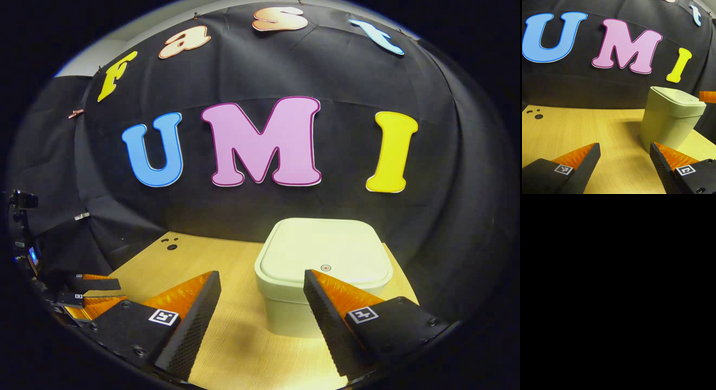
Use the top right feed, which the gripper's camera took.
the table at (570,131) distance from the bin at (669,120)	43 centimetres
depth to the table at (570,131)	46 centimetres
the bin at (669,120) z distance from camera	32 centimetres
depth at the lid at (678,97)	34 centimetres
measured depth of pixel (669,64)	62 centimetres
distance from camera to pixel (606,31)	42 centimetres
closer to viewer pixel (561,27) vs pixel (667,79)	pixel (561,27)
